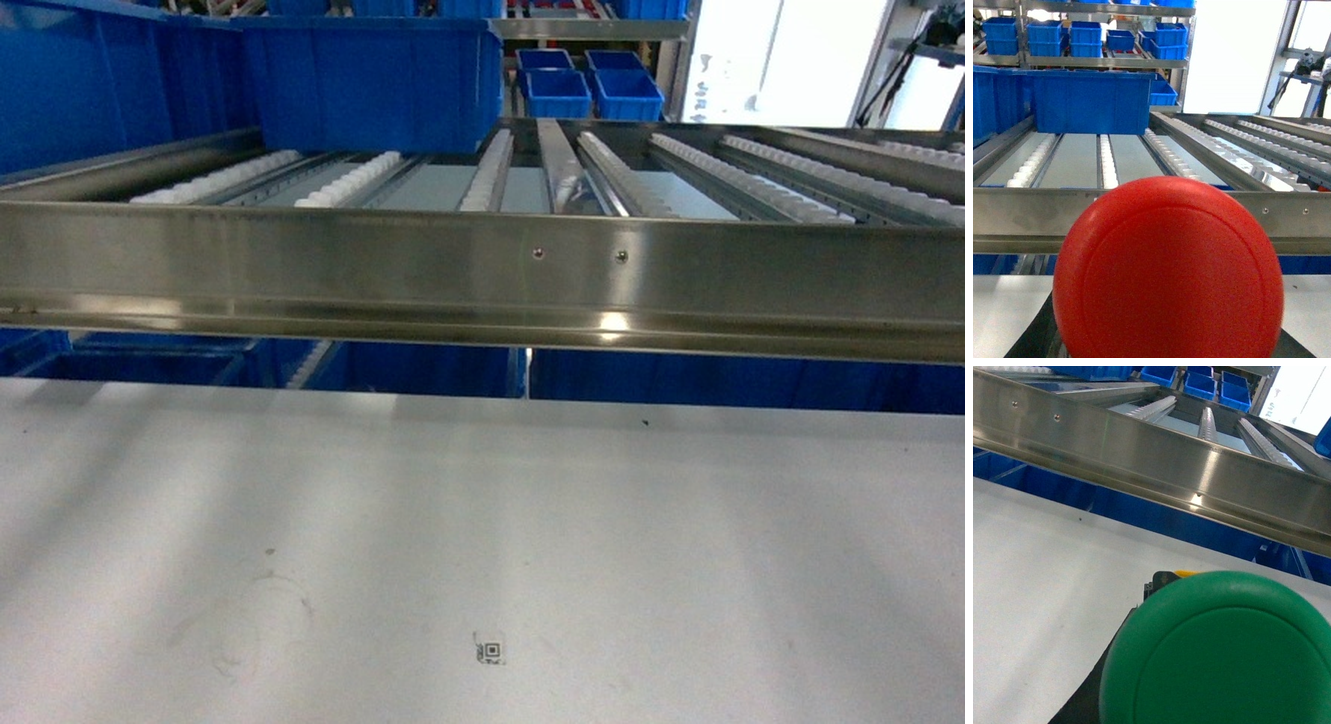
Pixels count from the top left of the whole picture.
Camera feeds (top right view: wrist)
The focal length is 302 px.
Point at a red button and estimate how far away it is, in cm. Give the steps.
Pixel: (1169, 272)
Opposite edges: (1055, 266), (1279, 266)
Size in pixels = 1279 − 1055 = 224 px
Actual size ≈ 5.1 cm
Distance from the camera = focal length × actual size / size in pixels = 302 × 5.1 / 224 = 6.9 cm
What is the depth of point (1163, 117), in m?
1.143
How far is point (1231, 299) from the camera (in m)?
0.063
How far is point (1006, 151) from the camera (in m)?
0.680
